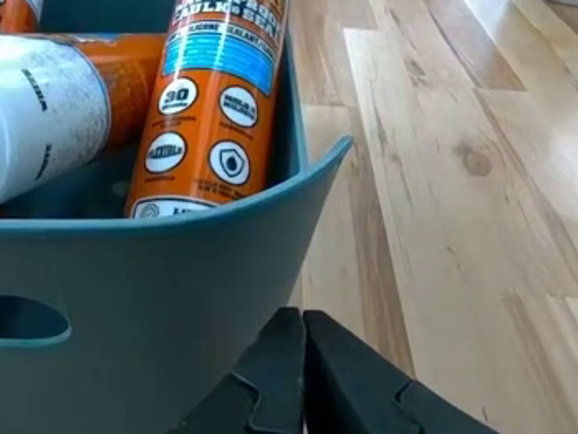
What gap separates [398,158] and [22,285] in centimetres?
27.7

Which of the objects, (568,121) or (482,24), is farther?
(482,24)

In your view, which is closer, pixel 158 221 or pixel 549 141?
pixel 158 221

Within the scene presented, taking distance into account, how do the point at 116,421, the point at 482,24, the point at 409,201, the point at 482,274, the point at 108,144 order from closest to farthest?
the point at 116,421, the point at 108,144, the point at 482,274, the point at 409,201, the point at 482,24

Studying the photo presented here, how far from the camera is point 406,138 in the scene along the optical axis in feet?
1.22

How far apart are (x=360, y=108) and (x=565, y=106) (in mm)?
162

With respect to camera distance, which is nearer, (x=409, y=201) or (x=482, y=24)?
(x=409, y=201)

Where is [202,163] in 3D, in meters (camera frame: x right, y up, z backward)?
(-0.029, 0.017, -0.176)

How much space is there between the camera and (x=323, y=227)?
29.1 centimetres

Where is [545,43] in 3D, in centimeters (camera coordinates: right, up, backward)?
(24.0, 16.2, -52.1)

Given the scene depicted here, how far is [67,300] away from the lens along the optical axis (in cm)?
11.3

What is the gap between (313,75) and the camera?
0.43 m

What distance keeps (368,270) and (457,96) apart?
0.709 feet

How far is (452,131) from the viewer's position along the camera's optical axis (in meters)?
0.38

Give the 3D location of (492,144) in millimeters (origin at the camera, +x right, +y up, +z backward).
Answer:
(137, 48, -373)

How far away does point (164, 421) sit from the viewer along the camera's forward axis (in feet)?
0.49

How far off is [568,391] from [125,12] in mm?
323

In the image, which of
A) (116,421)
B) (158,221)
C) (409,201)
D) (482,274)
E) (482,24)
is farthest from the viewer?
(482,24)

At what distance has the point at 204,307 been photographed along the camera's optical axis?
0.394 ft

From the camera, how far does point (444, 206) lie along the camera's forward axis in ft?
1.03

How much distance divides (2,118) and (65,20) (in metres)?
0.22

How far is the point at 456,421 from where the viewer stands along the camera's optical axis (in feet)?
0.21

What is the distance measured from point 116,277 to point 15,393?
0.06 meters
